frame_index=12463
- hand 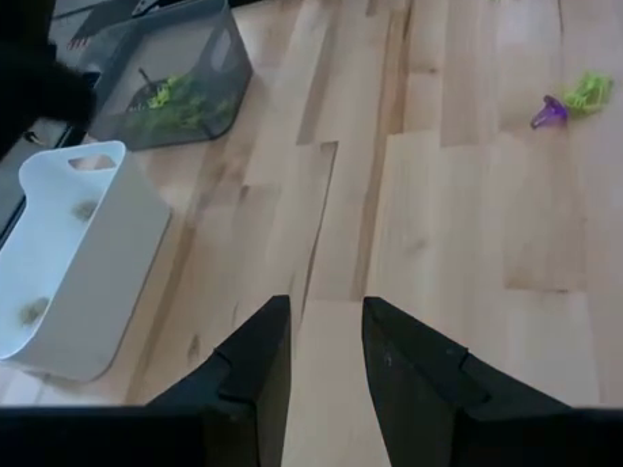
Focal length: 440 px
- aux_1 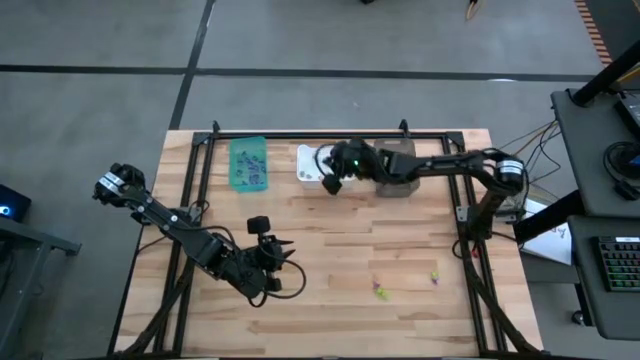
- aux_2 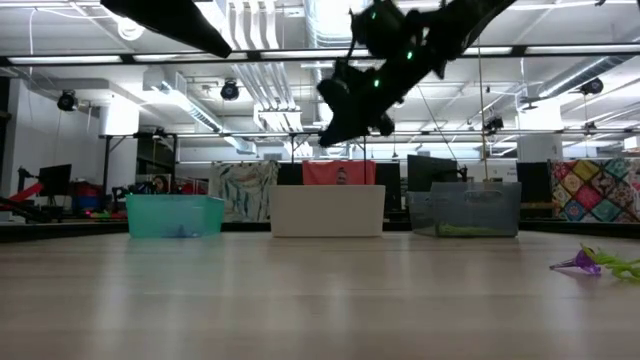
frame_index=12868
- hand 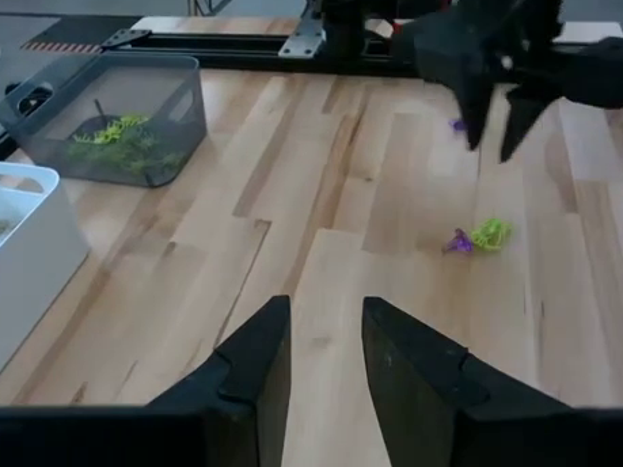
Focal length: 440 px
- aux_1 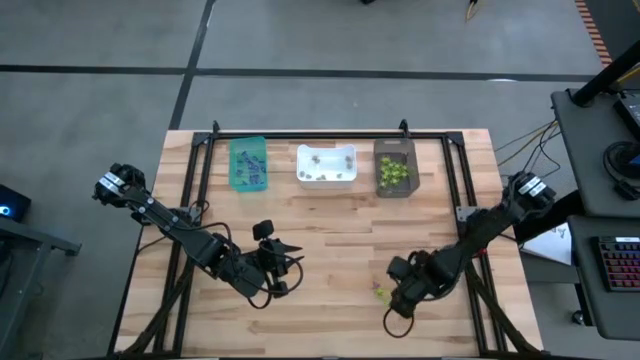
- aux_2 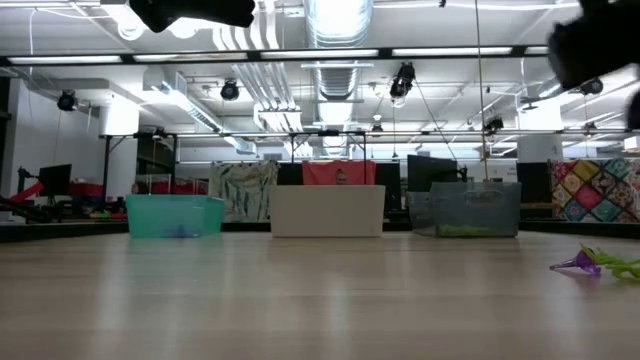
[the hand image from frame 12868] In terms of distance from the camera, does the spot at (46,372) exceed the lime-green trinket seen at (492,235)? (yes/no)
No
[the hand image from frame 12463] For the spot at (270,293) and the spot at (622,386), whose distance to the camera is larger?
The spot at (270,293) is further away.
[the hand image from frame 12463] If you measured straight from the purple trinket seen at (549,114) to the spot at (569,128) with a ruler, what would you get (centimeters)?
approx 1.8 cm
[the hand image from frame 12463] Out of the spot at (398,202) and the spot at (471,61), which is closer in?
The nearer one is the spot at (398,202).
